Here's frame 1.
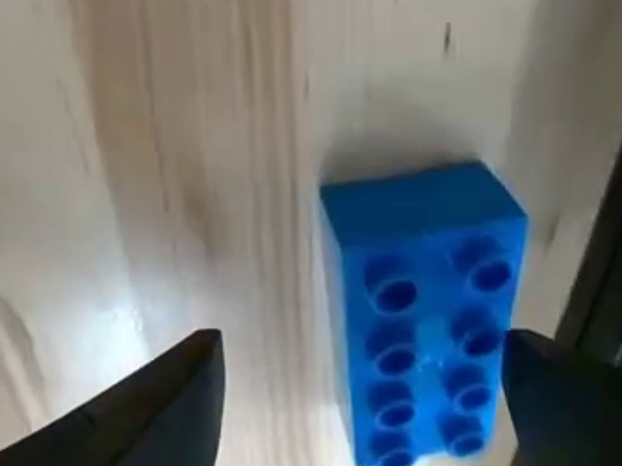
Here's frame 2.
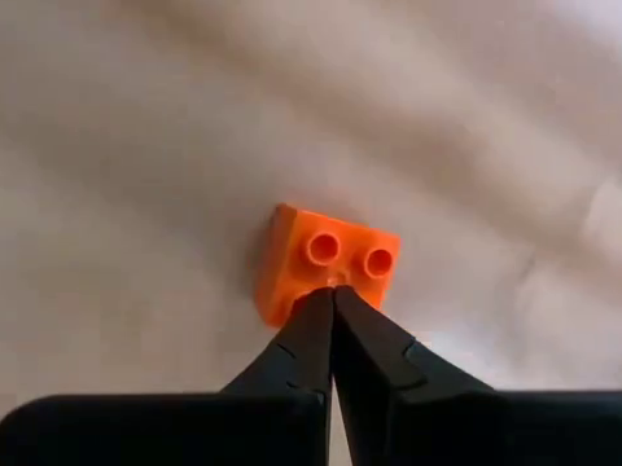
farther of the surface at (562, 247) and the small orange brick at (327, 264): the surface at (562, 247)
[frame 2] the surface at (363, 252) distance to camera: 4.7 inches
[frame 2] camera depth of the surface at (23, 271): 4.1 inches
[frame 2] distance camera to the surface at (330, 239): 4.5 inches
